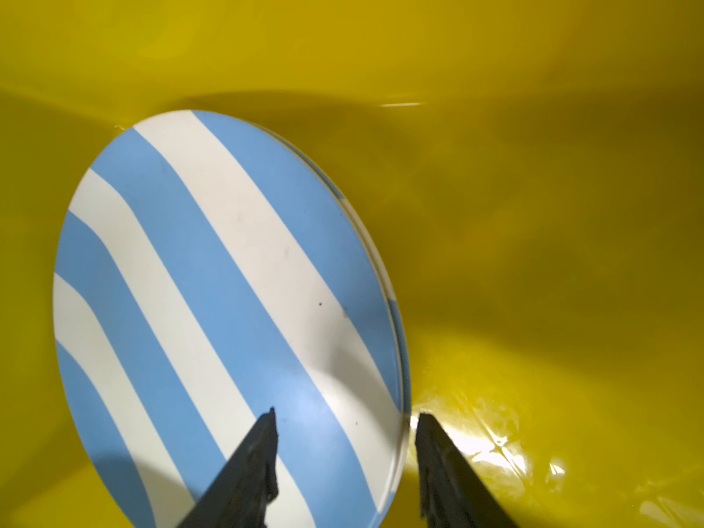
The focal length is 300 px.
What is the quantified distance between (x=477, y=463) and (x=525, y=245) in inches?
3.59

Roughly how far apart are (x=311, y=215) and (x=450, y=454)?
80 mm

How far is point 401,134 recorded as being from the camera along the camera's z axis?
0.129m

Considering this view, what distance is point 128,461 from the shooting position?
163 millimetres

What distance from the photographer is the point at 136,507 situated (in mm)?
161

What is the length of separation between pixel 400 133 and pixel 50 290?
8.35 inches

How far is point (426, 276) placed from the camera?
133 mm

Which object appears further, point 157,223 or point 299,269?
point 157,223

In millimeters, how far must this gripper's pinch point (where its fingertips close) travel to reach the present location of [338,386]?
19

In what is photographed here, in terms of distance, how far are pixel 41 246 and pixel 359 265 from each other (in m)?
0.187

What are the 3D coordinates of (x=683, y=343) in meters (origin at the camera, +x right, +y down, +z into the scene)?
(0.114, 0.026, 0.107)

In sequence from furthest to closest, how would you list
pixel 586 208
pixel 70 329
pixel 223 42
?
pixel 70 329
pixel 586 208
pixel 223 42

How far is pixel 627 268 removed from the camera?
10.9cm

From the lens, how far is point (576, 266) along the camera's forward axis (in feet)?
0.375

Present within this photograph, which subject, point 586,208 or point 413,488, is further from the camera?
point 413,488

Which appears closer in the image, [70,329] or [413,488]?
[413,488]

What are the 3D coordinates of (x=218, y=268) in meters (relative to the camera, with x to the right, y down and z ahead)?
(-0.059, 0.002, 0.130)

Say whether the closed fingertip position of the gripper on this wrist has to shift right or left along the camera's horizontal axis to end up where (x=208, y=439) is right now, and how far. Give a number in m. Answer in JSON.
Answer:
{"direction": "left", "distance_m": 0.065}

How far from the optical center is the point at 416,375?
13.9 centimetres

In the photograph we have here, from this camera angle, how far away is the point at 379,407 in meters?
0.105

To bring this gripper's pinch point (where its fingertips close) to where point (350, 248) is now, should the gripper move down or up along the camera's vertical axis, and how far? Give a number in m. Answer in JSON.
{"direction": "up", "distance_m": 0.054}

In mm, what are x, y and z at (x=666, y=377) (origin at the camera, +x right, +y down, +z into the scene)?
(111, 37, 109)

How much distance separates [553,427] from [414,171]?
11.3 centimetres

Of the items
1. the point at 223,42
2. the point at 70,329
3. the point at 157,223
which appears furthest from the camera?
the point at 70,329

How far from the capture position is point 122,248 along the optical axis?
0.150 metres

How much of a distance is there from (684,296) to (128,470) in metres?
0.263

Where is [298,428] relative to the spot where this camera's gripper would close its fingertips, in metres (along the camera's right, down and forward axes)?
(-0.018, 0.014, 0.027)
